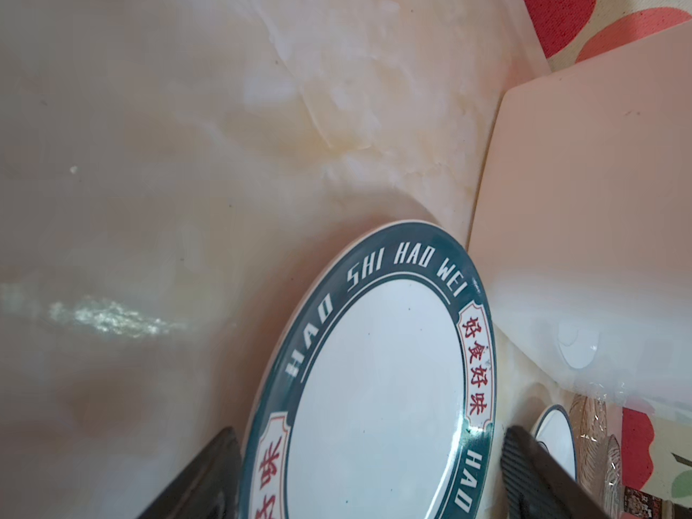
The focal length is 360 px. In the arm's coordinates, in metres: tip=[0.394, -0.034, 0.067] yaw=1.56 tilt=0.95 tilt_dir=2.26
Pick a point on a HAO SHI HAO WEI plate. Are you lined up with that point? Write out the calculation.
HAO SHI HAO WEI plate: pixel (384, 412)
Where the gripper would land, going straight down: (279, 405)
Gap right in the picture: about 0.072 m
Gap up in the picture: about -0.025 m
Picture right, in the arm's axes = (cos(yaw), sin(yaw)) = (cos(1.56), sin(1.56)) = (0.011, 1.000)
Picture up, in the arm's axes = (-sin(yaw), cos(yaw)) = (-1.000, 0.011)
Move = gap right * picture right + gap up * picture up = 0.072 * (0.011, 1.000) + (-0.025) * (-1.000, 0.011) = (0.026, 0.072) m
Target = tip + move = (0.394, -0.034) + (0.026, 0.072) = (0.420, 0.038) m
Distance to move = sqrt(0.026^2 + 0.072^2) = 0.077 m
Lined up (within 0.02 m)? 0.077 >= 0.02, so no
